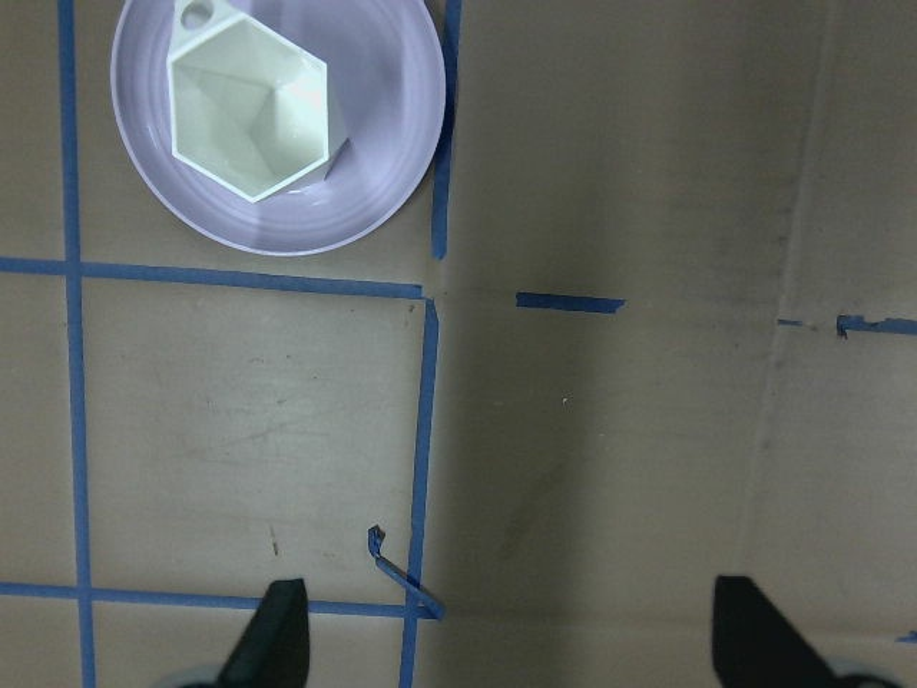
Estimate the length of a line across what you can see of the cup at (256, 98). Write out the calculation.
Physical size ≈ 9.2 cm
Endpoints: (170, 104), (328, 94)
Size in the image = √((328 - 170)² + (104 - 94)²) = 158 px
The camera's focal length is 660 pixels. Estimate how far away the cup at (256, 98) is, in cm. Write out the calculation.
Depth = focal length × physical size / size in the image = 660 × 9.2 / 158 = 38.4 cm
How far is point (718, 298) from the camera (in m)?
0.45
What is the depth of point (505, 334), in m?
0.46
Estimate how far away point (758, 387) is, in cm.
46.6
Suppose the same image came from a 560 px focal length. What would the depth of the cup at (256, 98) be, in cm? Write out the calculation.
Depth = focal length × physical size / size in the image = 560 × 9.2 / 158 = 32.6 cm
